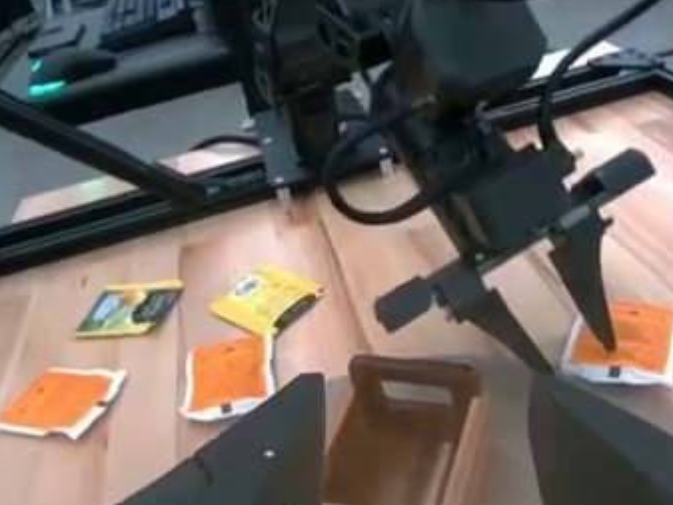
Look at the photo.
how far forward must the claw go to be level with the wooden tray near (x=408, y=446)
21.4 centimetres
In the tool frame, where vertically is the wooden tray compared with the gripper's line of pointing?
Down: 15.4 centimetres
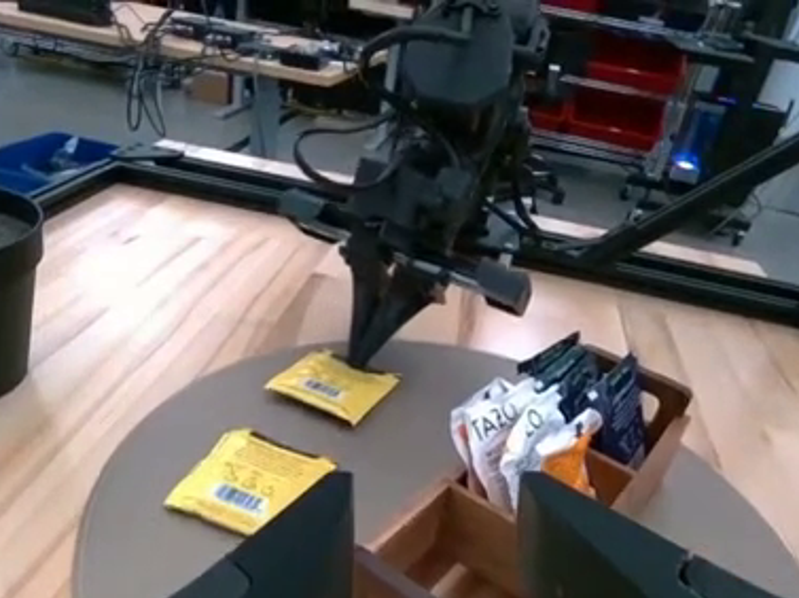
how far forward must the claw go to be level with the yellow sachet near (x=251, y=478)
23.1 centimetres
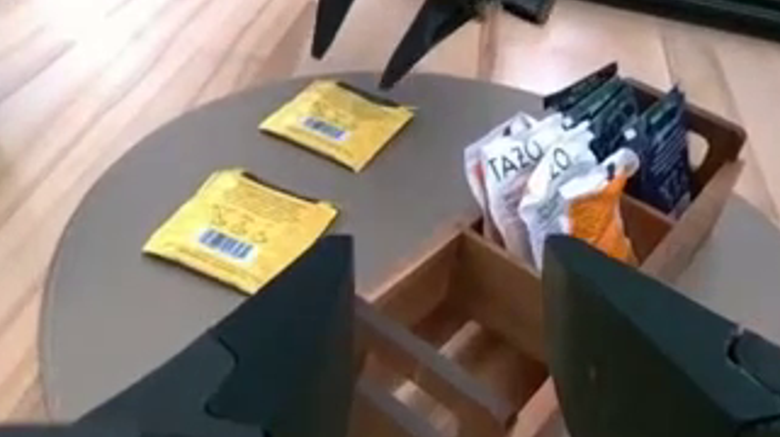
how far forward must the claw go to be level with the yellow sachet near (x=246, y=226)
23.7 centimetres
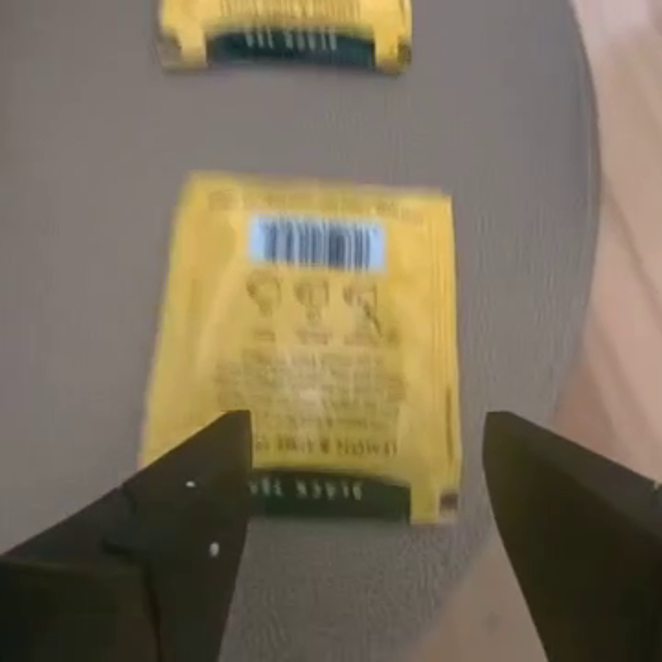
how far forward must the claw go to be level with the yellow sachet near (x=306, y=339)
2.3 centimetres
